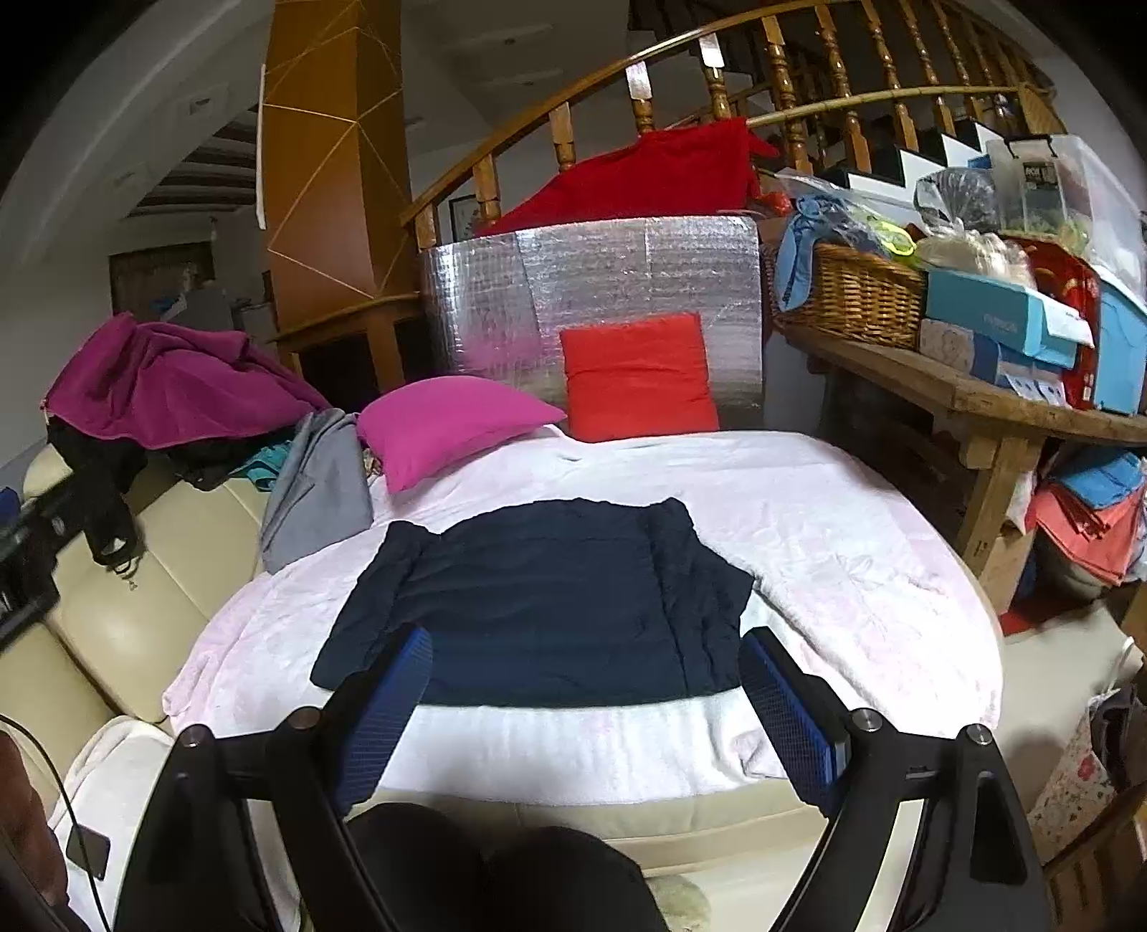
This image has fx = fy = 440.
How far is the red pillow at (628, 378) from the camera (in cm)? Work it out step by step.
Physical size ~ 39.0 cm
Endpoints: (567, 384), (708, 371)
Apparent size = sqrt((708 - 567)**2 + (384 - 371)**2) = 142 px
Distance from the camera = focal length * physical size / apparent size = 440 * 39.0 / 142 = 120.8 cm
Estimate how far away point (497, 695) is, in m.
0.40
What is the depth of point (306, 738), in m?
0.06
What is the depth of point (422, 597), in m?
0.50
